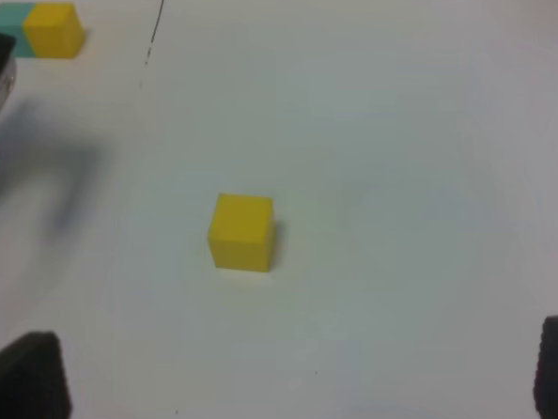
* **viewer distance to the point at (91,40):** 563 millimetres
* **deeper of the point at (103,273) and the joined teal-yellow template bar at pixel (39,28):** The joined teal-yellow template bar at pixel (39,28)
* **additional distance the point at (403,120) beyond the point at (287,398):** 136 millimetres
* **the point at (459,133) depth estimate:** 453 millimetres
* **the point at (249,399) depth:** 331 millimetres
